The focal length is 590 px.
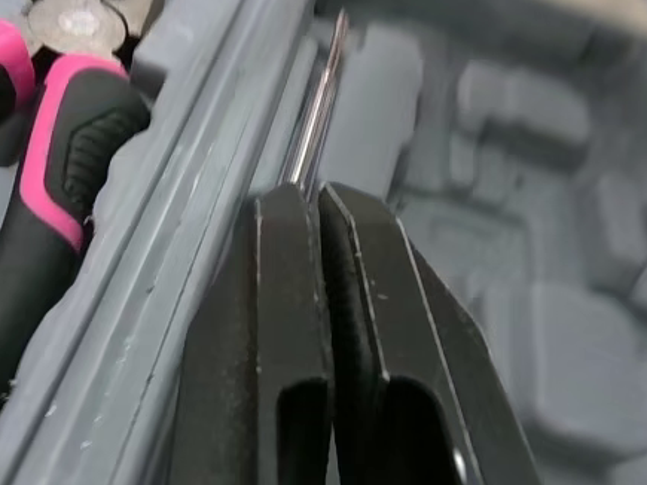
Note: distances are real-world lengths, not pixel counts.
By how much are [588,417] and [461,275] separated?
0.04 metres

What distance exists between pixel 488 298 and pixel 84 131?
8.6 cm

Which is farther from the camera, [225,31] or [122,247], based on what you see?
[225,31]

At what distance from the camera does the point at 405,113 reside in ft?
0.47

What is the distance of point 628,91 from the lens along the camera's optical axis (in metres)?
0.18

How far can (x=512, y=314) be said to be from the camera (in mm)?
115

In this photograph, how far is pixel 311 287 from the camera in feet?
0.22

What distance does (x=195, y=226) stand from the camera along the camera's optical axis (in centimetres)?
10.2

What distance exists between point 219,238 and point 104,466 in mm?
41

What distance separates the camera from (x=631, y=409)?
10.7 cm

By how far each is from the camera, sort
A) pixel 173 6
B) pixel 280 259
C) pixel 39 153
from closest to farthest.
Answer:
pixel 280 259 < pixel 39 153 < pixel 173 6

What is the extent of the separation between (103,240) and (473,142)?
10.0 cm

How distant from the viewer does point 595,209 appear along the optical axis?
148 mm

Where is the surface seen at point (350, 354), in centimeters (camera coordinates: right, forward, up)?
(0.3, 6.4, -1.2)

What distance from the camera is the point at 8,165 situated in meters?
0.12

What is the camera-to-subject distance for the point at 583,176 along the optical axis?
160 mm

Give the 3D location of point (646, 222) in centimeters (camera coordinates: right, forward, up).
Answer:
(7.7, 14.4, 0.5)

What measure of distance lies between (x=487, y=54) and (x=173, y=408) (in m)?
0.15

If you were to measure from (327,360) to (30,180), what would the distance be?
6.9 cm

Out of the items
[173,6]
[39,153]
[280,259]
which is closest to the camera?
[280,259]

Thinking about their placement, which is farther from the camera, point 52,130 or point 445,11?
point 445,11

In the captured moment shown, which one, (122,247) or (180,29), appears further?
(180,29)

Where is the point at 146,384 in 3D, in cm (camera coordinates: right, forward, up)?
(-2.5, 8.2, -2.0)
